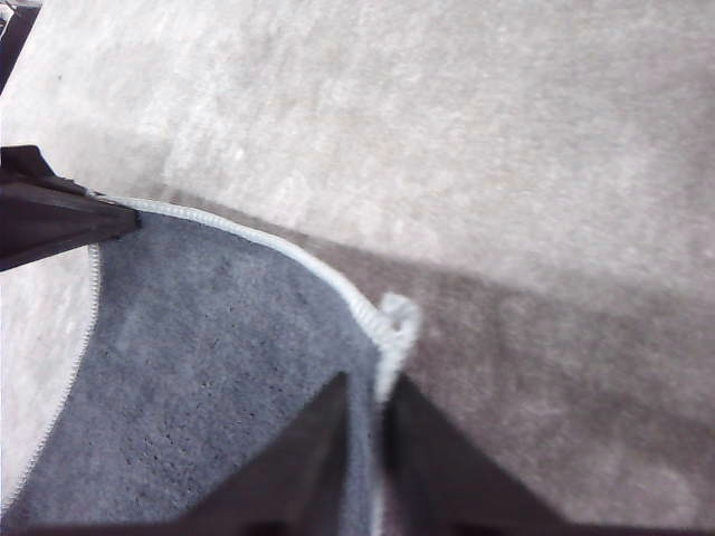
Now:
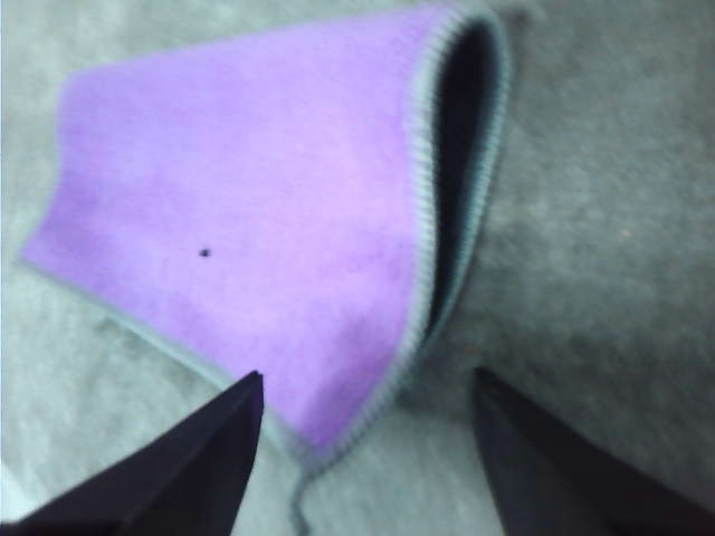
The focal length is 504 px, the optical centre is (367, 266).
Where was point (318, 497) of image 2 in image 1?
out of view
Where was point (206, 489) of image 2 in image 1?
on the gripper
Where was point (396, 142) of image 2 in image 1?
out of view
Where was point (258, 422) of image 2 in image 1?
on the gripper
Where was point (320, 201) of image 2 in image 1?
out of view
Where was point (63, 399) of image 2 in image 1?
out of view
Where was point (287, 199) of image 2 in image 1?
out of view
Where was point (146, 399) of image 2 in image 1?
out of view
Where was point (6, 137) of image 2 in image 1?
out of view
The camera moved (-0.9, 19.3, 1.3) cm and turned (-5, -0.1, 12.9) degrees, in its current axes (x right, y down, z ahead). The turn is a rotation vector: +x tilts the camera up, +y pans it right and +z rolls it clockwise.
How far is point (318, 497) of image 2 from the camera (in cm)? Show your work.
Match in image 1: out of view, so can't triangulate
Depth by eye ≈ 15.7 cm
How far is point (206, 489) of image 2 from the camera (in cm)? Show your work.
Match in image 1: it moves with the camera, so can't triangulate
Depth by eye ≈ 8.8 cm
